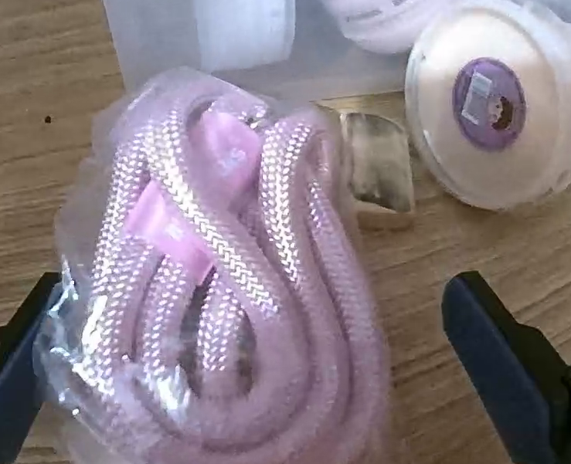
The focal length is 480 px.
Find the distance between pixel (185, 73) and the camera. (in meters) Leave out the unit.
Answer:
0.133
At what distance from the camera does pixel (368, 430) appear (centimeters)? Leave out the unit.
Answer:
10.0
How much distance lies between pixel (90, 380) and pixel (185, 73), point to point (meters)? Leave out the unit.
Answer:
0.091
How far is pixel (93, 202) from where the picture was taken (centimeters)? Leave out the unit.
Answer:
10.9
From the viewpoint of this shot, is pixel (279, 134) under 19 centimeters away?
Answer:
Yes
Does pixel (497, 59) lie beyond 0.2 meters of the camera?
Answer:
No
